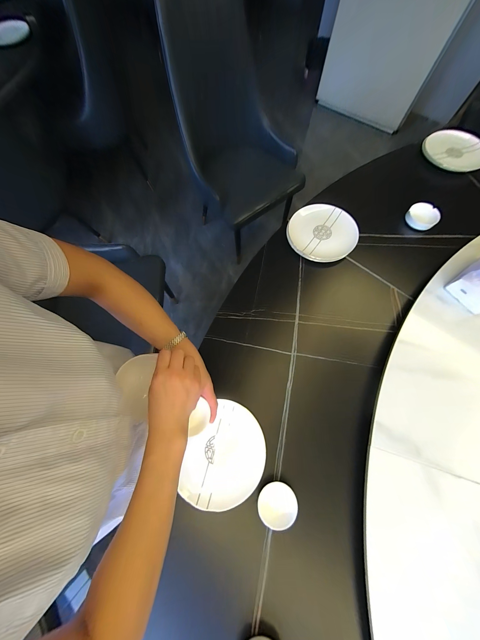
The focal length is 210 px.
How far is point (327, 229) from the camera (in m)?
0.62
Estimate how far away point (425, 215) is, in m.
0.63
